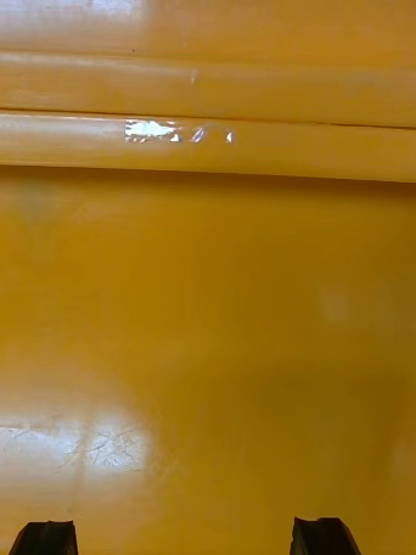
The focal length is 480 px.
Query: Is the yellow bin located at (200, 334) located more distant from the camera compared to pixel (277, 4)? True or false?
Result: True.
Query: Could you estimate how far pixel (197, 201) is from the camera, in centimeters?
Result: 21.0 centimeters.
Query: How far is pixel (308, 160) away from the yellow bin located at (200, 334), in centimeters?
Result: 11.0 centimeters.
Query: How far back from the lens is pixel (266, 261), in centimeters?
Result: 22.0 centimeters.
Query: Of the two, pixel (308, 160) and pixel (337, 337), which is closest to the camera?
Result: Pixel (308, 160).
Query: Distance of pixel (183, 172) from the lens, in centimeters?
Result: 15.0 centimeters.
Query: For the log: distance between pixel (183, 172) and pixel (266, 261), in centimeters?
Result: 8.2 centimeters.
